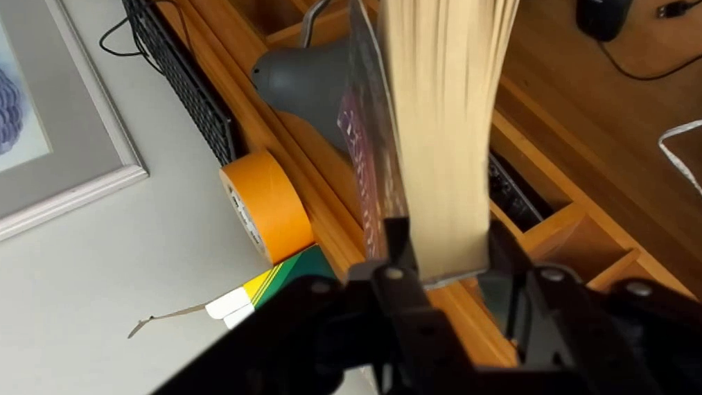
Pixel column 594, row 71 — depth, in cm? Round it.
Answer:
about 66 centimeters
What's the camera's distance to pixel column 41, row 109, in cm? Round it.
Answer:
about 86 centimeters
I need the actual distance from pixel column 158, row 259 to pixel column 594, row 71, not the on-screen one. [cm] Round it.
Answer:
about 66 centimeters
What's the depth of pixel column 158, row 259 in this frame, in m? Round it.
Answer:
about 0.75 meters
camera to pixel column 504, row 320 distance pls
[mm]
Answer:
about 147 millimeters
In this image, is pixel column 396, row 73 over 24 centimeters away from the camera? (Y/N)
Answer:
N
